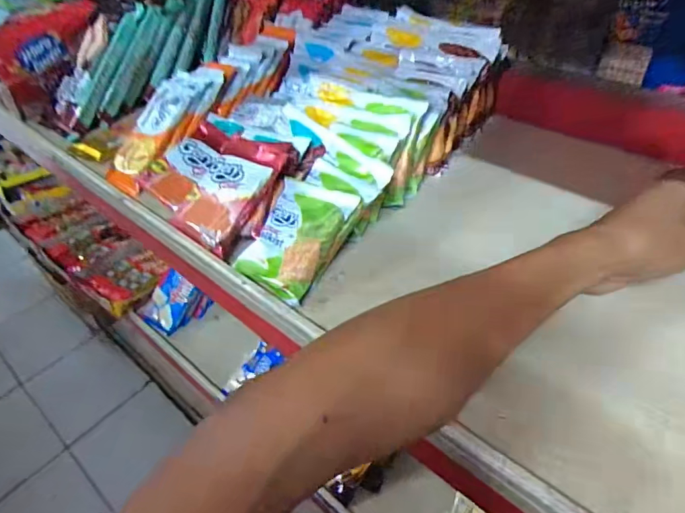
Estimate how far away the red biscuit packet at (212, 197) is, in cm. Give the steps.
Opposite edges: (286, 143), (211, 252)
Physical size ≈ 12.3 cm
Size in pixels = √((286 − 211)² + (252 − 143)²) = 132 px
Focal length ≈ 440 px
Distance from the camera = focal length × physical size ÷ size in pixels = 440 × 12.3 ÷ 132 = 41.0 cm
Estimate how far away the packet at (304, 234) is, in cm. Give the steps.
Opposite edges: (347, 193), (281, 300)
Physical size ≈ 10.5 cm
Size in pixels = √((347 − 281)² + (300 − 193)²) = 126 px
Distance from the camera = focal length × physical size ÷ size in pixels = 440 × 10.5 ÷ 126 = 36.7 cm
